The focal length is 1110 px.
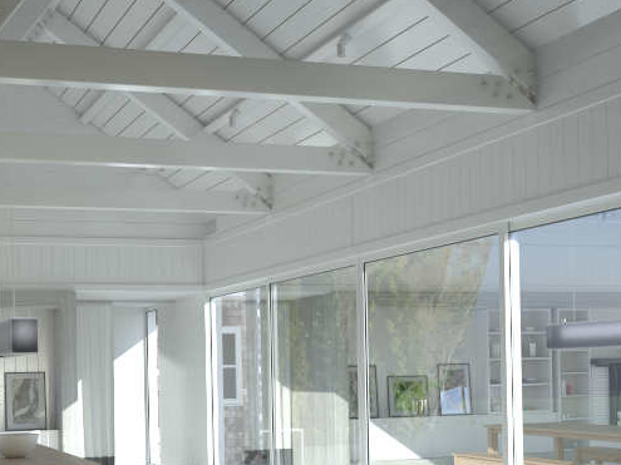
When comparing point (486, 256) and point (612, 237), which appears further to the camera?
point (486, 256)

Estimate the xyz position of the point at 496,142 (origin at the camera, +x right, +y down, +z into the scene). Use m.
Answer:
(1.26, -0.60, 7.92)

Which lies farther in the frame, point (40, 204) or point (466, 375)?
point (40, 204)

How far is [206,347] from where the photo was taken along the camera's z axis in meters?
13.6

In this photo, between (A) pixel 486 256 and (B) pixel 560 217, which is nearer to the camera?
(B) pixel 560 217

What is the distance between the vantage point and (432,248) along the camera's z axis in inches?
343

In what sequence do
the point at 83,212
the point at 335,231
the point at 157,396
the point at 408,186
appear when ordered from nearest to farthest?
1. the point at 408,186
2. the point at 335,231
3. the point at 83,212
4. the point at 157,396

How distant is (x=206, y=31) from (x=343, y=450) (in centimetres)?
388

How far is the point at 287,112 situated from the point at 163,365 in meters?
6.14

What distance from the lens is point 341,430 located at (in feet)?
33.0

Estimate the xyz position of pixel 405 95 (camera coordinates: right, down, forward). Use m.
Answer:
(0.58, -0.84, 7.14)

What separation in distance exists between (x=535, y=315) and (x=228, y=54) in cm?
390

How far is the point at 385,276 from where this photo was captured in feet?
30.8

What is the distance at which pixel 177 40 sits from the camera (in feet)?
33.7

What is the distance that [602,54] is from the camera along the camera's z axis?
6926 millimetres

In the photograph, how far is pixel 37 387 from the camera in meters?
13.0

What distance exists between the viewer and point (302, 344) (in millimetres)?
10944

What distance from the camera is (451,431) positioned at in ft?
27.4

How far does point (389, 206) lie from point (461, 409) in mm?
1924

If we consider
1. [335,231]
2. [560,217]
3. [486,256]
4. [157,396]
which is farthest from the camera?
[157,396]

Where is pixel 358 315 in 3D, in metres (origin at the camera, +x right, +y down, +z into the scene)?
(0.42, 0.73, 9.81)

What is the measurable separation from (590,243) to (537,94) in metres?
1.09

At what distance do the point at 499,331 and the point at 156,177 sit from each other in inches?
267
